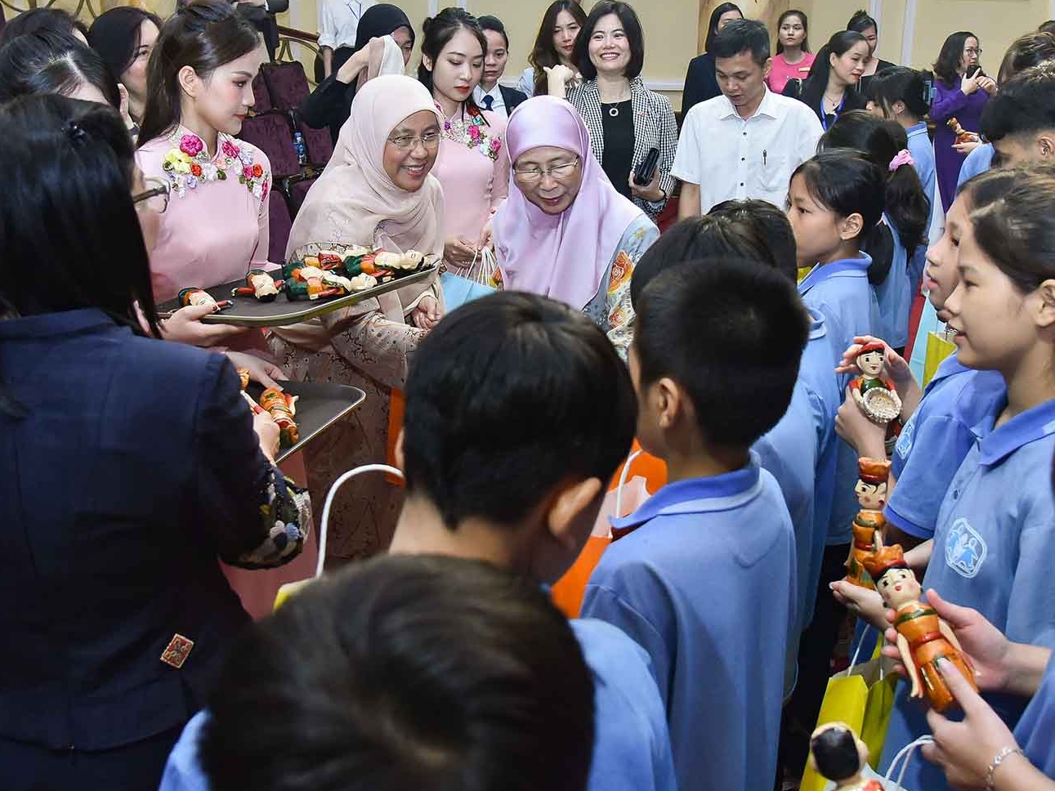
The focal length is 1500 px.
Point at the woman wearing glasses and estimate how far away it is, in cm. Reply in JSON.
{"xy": [381, 326], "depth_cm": 279.6}
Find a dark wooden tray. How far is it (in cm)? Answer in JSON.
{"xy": [292, 308], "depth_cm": 246.9}
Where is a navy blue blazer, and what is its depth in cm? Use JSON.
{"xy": [59, 524], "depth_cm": 154.7}
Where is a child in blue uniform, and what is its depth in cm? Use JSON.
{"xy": [1020, 430], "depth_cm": 181.4}
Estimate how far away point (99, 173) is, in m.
1.593
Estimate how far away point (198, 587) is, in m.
1.667
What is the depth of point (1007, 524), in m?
1.779
